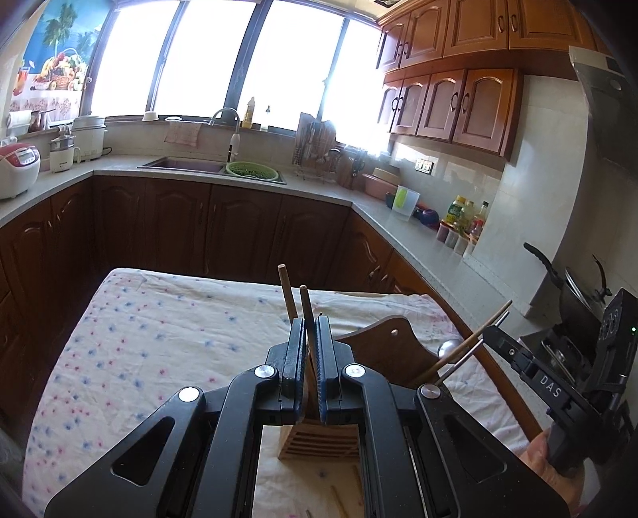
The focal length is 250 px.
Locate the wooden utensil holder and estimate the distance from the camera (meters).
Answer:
(319,442), 0.179 meters

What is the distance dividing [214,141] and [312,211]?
2.796ft

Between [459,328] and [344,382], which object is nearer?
[344,382]

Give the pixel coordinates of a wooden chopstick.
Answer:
(306, 309)

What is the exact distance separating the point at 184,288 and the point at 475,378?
603 millimetres

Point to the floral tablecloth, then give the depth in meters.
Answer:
[159, 339], 0.308 meters

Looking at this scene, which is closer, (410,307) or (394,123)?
(410,307)

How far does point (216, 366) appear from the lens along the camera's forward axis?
0.991 feet

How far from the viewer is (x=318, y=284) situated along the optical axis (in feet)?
4.754

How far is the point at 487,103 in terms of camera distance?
0.647 meters

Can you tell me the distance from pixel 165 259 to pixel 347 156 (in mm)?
1254

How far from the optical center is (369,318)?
1.571ft

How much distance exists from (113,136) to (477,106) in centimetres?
220.0

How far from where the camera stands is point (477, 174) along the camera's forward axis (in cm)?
101.6

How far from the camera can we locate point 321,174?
4.984 ft

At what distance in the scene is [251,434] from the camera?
0.051 m

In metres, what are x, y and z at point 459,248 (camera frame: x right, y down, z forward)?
(0.662, -0.056, 0.922)

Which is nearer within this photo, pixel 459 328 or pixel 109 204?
pixel 459 328

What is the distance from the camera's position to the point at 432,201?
135.6 centimetres

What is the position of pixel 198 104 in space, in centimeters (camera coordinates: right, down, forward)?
(-79.6, -116.0, 141.4)
